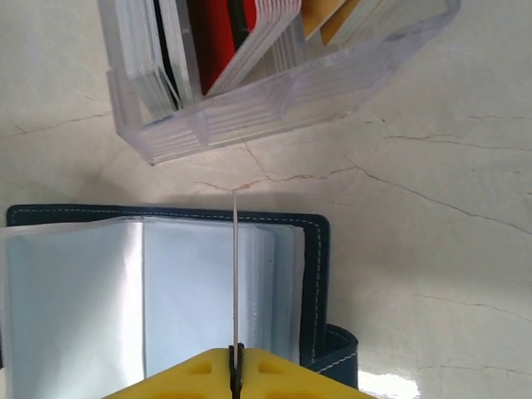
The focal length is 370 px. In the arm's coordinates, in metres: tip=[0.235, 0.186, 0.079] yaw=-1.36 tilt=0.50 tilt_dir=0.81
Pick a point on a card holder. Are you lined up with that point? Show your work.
Card holder: pixel (327, 346)
Going straight down, the gripper lands at: (274, 315)
Error right in the image ≈ 0.018 m
Error up in the image ≈ -0.014 m
Image right, in the arm's axes = (cos(yaw), sin(yaw)) = (cos(-1.36), sin(-1.36)) = (0.209, -0.978)
Image up, in the arm's axes = (-sin(yaw), cos(yaw)) = (0.978, 0.209)
Move = error right · image right + error up · image up = 0.018 · (0.209, -0.978) + (-0.014) · (0.978, 0.209) = (-0.010, -0.021) m
Target = tip + move = (0.235, 0.186) + (-0.010, -0.021) = (0.225, 0.165) m
Distance to move = √((-0.010)² + (-0.021)²) = 0.023 m
Lined up (within 0.02 m)? 0.023 ≥ 0.02, so no
